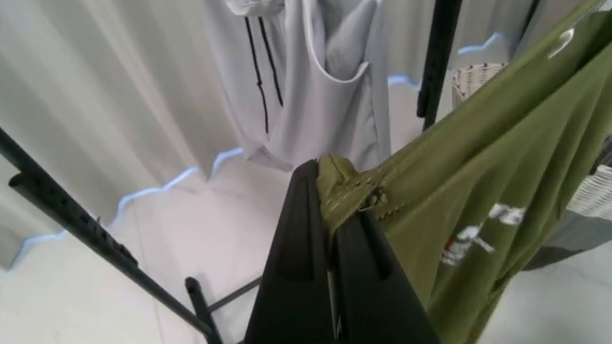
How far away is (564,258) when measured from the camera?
92.7 centimetres

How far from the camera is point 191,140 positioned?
1277mm

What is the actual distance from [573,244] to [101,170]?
56.67 inches

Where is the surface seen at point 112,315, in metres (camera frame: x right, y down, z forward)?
(-0.615, 0.457, 1.065)

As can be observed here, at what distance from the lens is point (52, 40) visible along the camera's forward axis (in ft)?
2.974

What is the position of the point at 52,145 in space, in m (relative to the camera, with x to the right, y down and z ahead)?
(-0.794, -0.085, 1.050)

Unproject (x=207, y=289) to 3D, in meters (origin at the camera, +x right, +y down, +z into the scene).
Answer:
(-0.314, 0.375, 1.091)

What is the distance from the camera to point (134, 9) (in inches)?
37.45

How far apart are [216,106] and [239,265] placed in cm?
57.7

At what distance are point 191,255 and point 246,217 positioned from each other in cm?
22.8

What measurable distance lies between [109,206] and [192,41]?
0.692 metres

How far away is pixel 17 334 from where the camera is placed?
1047 mm

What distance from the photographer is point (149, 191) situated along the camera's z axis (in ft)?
4.485

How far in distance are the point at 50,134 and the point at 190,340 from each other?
2.496 ft

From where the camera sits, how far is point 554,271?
1031 mm

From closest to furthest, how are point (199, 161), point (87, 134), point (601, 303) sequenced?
point (601, 303)
point (87, 134)
point (199, 161)

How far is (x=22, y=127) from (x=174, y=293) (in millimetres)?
667

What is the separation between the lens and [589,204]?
74.5 centimetres

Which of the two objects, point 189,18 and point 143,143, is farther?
point 143,143

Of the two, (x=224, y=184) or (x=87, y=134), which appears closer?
(x=87, y=134)

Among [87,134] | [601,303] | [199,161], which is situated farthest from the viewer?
[199,161]

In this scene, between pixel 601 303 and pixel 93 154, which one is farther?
pixel 93 154

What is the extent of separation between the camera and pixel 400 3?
1352 mm
